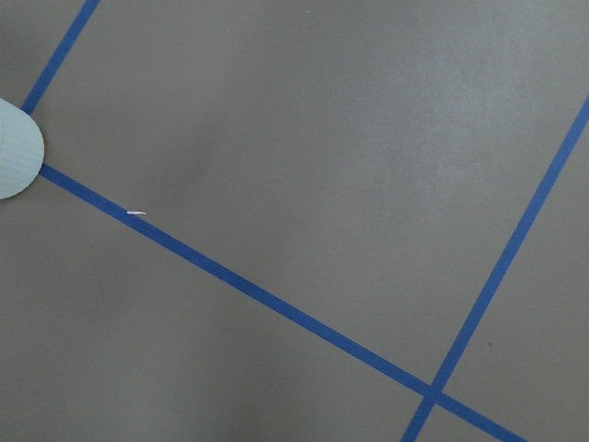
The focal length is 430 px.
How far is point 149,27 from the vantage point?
0.346 metres

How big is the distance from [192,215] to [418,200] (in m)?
0.180

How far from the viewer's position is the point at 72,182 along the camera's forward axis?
336 mm

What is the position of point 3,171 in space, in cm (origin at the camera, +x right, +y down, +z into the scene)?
(-20.3, -3.3, 29.4)

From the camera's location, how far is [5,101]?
0.307 meters

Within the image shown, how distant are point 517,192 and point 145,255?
0.987ft

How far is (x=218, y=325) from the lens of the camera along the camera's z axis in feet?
1.086

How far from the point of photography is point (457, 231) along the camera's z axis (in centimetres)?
34.0

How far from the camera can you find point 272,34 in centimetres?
34.8

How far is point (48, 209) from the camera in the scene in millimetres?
334

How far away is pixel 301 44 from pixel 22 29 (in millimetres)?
227

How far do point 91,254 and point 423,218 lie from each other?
0.865ft

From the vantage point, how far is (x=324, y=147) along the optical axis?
0.342m

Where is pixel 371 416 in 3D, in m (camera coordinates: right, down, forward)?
(0.059, 0.152, 0.329)

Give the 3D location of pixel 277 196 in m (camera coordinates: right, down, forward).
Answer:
(-0.014, -0.018, 0.339)

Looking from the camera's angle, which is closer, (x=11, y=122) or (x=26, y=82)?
(x=11, y=122)

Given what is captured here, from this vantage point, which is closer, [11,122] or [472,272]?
[11,122]

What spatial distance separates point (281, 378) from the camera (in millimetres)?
329

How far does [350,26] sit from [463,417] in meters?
0.325

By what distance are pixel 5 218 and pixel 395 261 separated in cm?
30.8
